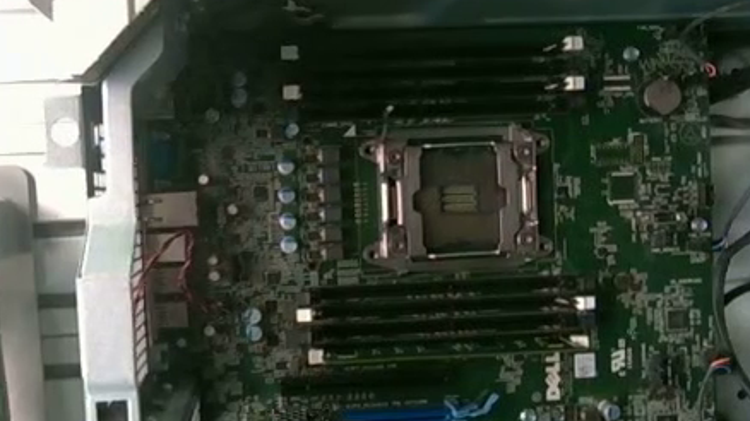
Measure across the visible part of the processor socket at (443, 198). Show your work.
Physical size ≈ 8.6 cm
Edge pixels: (378, 202), (537, 194)
Size in pixels = √((537 - 378)² + (202 - 194)²) = 159 px
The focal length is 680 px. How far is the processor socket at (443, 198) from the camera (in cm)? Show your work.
Distance = focal length · physical size / size in pixels = 680 · 8.6 / 159 = 36.8 cm
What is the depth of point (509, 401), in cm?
36.7
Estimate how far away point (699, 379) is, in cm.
37.0
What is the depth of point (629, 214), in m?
0.37
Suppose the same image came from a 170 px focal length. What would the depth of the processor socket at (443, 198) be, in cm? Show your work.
Distance = focal length · physical size / size in pixels = 170 · 8.6 / 159 = 9.2 cm
